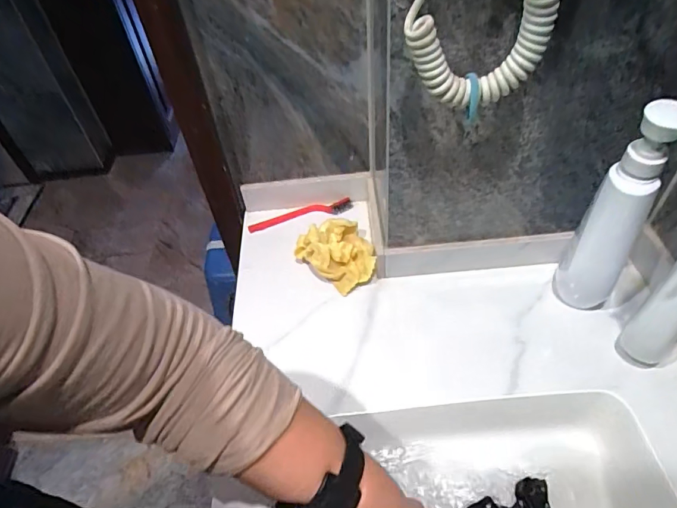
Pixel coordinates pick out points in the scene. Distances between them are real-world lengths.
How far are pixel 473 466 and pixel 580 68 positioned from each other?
0.436 metres

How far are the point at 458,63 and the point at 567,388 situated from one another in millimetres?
362

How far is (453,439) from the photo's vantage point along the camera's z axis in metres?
0.532

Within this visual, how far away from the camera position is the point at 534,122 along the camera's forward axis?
0.483 meters

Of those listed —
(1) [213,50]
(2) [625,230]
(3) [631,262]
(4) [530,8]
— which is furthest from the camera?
(3) [631,262]

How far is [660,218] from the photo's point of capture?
0.573 m

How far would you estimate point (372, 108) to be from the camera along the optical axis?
0.654 meters

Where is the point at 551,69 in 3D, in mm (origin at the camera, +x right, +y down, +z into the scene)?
(204, -176, 442)

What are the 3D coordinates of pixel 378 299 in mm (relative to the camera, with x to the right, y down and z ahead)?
(53, 60, 605)

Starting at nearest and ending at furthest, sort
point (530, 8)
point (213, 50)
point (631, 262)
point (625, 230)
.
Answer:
point (530, 8) < point (625, 230) < point (213, 50) < point (631, 262)

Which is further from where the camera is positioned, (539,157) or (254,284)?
(254,284)

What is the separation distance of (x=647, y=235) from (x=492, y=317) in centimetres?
22.4

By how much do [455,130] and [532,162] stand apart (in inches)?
4.08

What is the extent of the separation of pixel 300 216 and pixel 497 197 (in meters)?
0.300

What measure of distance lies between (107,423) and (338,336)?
316 mm

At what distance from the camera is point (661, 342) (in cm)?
46.5

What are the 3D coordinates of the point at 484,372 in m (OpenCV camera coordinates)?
(0.166, 0.134, 0.525)

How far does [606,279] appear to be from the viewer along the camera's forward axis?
1.728 feet

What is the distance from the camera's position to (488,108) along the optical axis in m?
0.458

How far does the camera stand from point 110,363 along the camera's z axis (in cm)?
27.4

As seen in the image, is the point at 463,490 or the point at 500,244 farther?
the point at 500,244

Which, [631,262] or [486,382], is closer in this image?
[486,382]

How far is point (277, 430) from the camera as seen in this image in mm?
328
